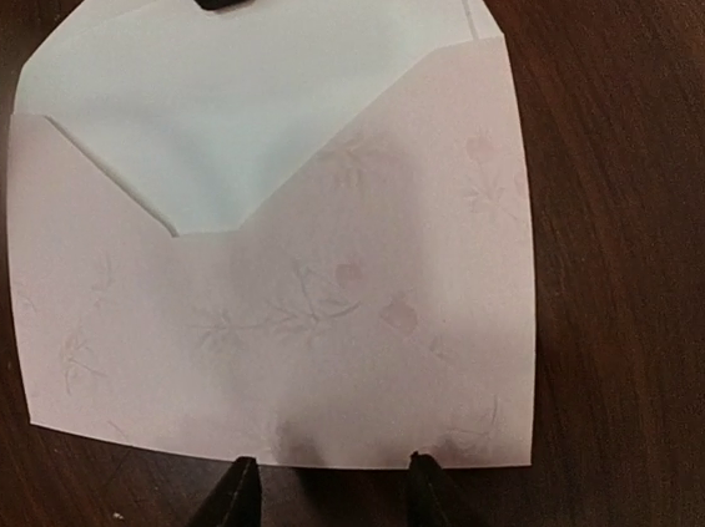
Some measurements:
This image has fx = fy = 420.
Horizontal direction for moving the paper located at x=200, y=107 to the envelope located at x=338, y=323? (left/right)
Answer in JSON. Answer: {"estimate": "right"}
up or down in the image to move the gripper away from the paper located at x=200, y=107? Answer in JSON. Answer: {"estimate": "down"}
